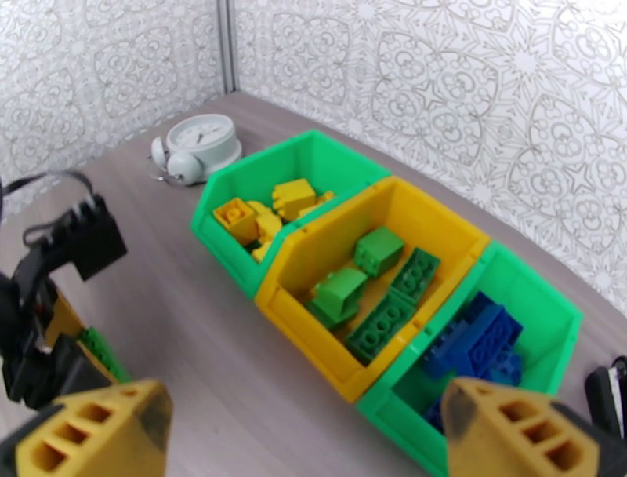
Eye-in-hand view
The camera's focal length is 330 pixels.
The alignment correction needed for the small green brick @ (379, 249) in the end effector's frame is 0.063 m to the right and 0.065 m down.
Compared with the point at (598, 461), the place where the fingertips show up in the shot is higher.
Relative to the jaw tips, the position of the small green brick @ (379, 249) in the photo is higher.
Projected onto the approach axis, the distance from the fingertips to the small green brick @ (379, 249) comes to 0.216 m.
